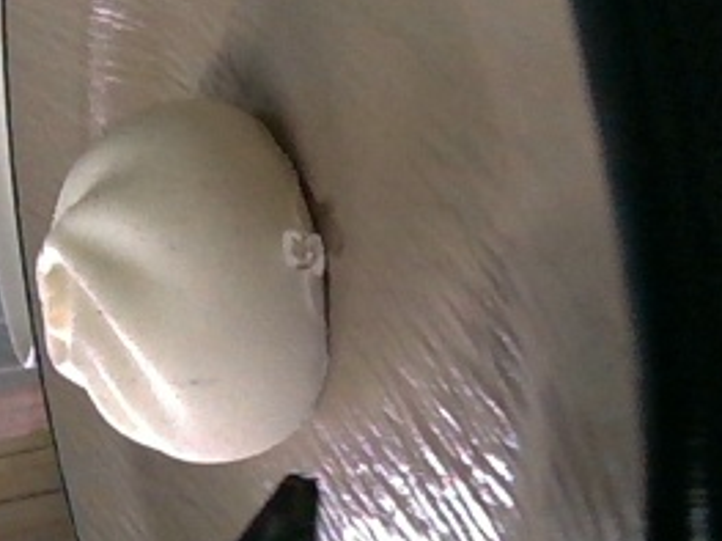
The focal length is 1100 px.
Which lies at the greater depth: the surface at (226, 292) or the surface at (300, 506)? surface at (226, 292)
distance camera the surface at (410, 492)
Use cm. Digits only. 15.2
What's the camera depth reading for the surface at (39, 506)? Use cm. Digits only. 38.3
